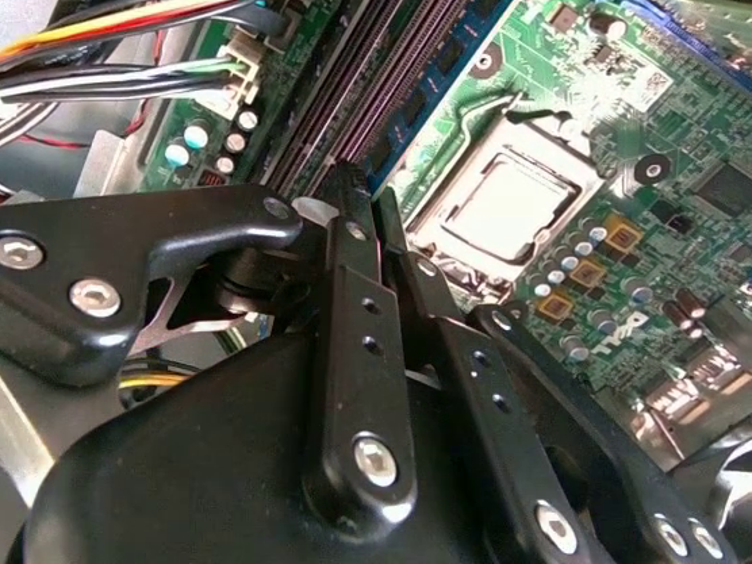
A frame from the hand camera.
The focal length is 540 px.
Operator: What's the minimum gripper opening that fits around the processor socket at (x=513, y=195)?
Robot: 5.5 cm wide.
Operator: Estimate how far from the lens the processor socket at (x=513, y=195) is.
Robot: Looks like 18.8 cm.
